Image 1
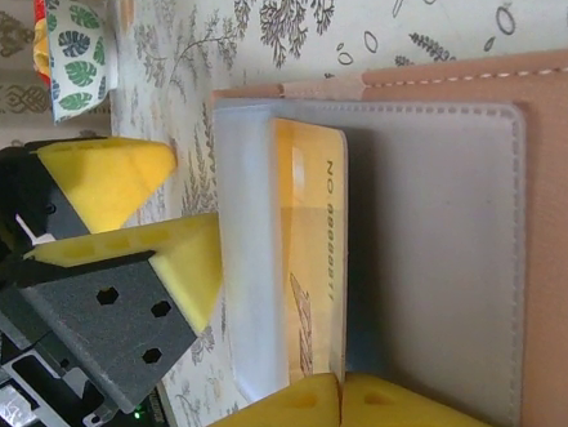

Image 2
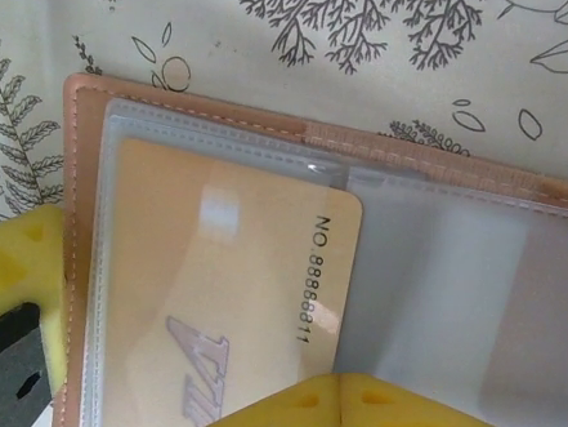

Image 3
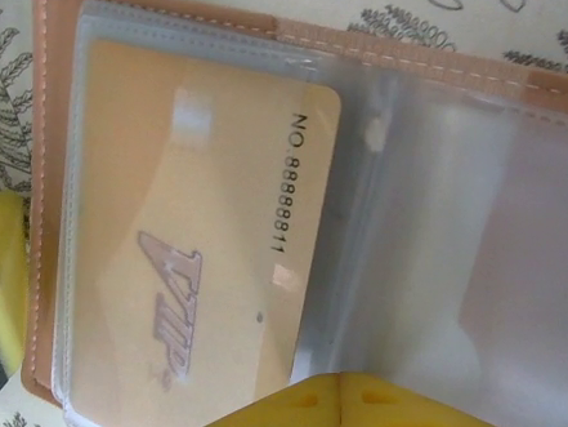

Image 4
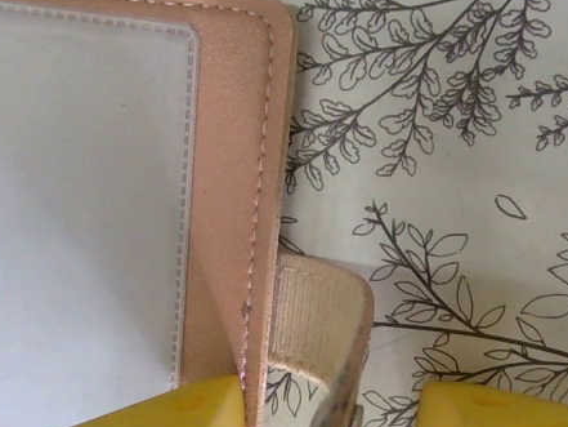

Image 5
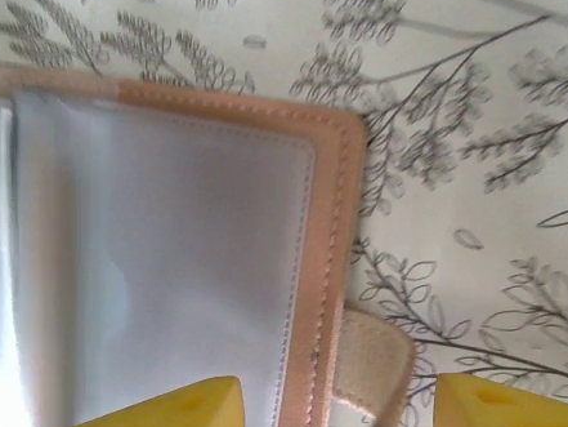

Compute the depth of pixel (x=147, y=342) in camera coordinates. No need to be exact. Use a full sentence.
The distance between the lens and pixel (x=147, y=342) is 5 inches.

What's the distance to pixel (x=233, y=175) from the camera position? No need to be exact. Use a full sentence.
The scene depth at pixel (x=233, y=175) is 4 inches.

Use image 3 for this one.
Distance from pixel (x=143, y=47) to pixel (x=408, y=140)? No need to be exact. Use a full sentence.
The distance separating pixel (x=408, y=140) and pixel (x=143, y=47) is roughly 2 inches.

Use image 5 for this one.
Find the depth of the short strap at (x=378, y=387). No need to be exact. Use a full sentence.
In camera coordinates, the short strap at (x=378, y=387) has a depth of 4 inches.

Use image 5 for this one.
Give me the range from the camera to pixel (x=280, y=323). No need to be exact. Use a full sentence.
Pixel (x=280, y=323) appears at a camera distance of 4 inches.

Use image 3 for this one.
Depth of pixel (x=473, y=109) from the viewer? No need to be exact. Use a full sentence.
The range from the camera to pixel (x=473, y=109) is 3 inches.

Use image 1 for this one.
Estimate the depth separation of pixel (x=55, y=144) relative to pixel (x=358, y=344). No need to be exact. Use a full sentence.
Along the optical axis, pixel (x=55, y=144) is offset behind pixel (x=358, y=344) by 6 inches.

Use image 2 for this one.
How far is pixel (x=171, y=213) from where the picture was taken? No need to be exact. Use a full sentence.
The camera's distance to pixel (x=171, y=213) comes out to 4 inches.

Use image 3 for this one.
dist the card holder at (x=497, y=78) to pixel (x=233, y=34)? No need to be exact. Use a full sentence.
A string stretched from the card holder at (x=497, y=78) to pixel (x=233, y=34) would measure 2 inches.

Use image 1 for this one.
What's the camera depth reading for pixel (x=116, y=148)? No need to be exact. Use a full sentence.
Pixel (x=116, y=148) has a depth from the camera of 10 inches.

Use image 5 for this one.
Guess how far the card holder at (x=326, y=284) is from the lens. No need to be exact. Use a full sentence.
The camera sees the card holder at (x=326, y=284) at a depth of 4 inches.

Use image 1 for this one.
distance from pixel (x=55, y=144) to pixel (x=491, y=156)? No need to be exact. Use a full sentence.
The Euclidean distance from pixel (x=55, y=144) to pixel (x=491, y=156) measures 10 inches.

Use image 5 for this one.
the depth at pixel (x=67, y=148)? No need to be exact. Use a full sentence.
The photo places pixel (x=67, y=148) at a depth of 5 inches.

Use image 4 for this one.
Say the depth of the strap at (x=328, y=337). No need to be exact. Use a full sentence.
The distance from the camera to the strap at (x=328, y=337) is 3 inches.

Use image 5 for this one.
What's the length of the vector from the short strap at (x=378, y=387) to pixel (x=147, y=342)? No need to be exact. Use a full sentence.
A string stretched from the short strap at (x=378, y=387) to pixel (x=147, y=342) would measure 2 inches.

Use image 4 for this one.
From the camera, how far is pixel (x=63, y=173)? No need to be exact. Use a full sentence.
The camera's distance to pixel (x=63, y=173) comes out to 4 inches.

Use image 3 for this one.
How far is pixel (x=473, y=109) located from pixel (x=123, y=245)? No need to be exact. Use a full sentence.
The 3D distance between pixel (x=473, y=109) and pixel (x=123, y=245) comes to 3 inches.

